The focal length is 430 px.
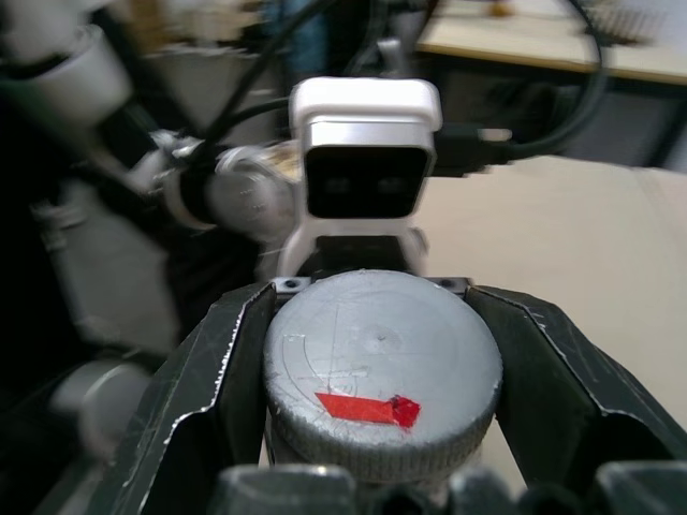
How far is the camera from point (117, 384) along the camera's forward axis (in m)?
0.377

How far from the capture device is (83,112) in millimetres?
262

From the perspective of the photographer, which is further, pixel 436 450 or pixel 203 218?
pixel 203 218

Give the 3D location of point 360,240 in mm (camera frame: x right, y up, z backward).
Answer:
(9, 6, -161)

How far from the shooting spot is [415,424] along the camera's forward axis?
0.068 meters

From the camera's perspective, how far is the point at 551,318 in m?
0.074

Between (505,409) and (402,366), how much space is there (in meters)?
0.022

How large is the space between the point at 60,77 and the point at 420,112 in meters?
0.226

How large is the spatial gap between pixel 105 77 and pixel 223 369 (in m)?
0.271

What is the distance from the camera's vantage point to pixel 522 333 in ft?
0.250

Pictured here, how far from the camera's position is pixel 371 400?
0.071 m

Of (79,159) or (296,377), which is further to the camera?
(79,159)

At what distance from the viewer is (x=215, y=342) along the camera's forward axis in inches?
2.76

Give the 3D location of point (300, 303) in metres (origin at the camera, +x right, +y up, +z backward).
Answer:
(-0.008, -0.010, -0.091)

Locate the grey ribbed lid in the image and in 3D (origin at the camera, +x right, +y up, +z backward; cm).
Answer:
(380, 376), at (0.8, -2.1, -7.6)

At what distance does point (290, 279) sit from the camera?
0.417 ft

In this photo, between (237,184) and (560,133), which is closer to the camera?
(560,133)

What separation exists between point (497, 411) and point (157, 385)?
64 mm
